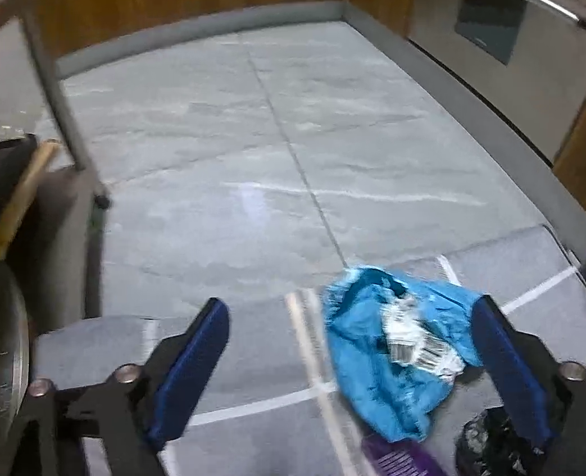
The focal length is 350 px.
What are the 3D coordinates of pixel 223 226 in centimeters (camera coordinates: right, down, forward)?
(-12.4, -1.9, 60.6)

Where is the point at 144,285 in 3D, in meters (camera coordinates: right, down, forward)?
(-0.252, 0.082, 0.540)

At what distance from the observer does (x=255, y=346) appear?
0.789 feet

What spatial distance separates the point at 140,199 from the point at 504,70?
0.805 meters

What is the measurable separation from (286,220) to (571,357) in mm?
489

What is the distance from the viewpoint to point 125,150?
0.753 meters

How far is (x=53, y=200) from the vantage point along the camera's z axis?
50.4 centimetres

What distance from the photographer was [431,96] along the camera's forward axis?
2.817 feet

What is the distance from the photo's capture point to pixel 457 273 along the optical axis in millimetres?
267

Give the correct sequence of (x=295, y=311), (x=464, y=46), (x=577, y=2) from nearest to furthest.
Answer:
(x=295, y=311)
(x=577, y=2)
(x=464, y=46)

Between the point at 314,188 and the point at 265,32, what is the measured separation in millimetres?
868

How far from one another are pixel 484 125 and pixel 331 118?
14.64 inches

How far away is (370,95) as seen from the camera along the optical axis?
2.818ft

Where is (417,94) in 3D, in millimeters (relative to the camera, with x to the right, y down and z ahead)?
(343, -403, 866)

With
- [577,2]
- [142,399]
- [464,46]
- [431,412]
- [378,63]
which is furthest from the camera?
[378,63]

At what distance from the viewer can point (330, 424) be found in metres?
0.207

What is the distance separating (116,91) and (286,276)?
87.6cm

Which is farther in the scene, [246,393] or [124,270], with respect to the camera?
[124,270]

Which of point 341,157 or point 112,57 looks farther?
point 112,57

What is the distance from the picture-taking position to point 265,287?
1.753 feet

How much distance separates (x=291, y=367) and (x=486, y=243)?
0.205 meters

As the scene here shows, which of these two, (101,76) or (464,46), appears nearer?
(464,46)

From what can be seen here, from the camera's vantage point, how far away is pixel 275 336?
24.5cm
